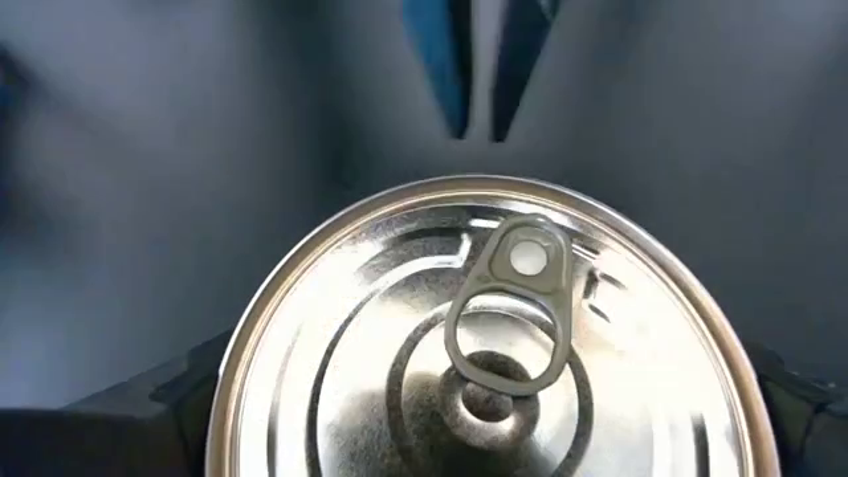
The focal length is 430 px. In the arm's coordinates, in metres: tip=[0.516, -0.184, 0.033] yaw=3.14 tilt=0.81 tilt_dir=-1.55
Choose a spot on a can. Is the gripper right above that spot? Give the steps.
Can: pixel (490, 346)
Going straight down, the gripper lands at: (467, 317)
Gap right in the picture ≈ 0.001 m
Gap up in the picture ≈ -0.014 m
Picture right, in the arm's axes = (cos(yaw), sin(yaw)) = (cos(3.14), sin(3.14)) = (-1.000, 0.002)
Picture up, in the arm's axes = (-sin(yaw), cos(yaw)) = (-0.002, -1.000)
Move = gap right × picture right + gap up × picture up = 0.001 × (-1.000, 0.002) + (-0.014) × (-0.002, -1.000) = (-0.001, 0.014) m
New position = tip + move = (0.516, -0.184) + (-0.001, 0.014) = (0.515, -0.170) m
Distance to move = √((-0.001)² + 0.014²) = 0.014 m
Lined up (within 0.02 m)? 0.014 < 0.02, so yes
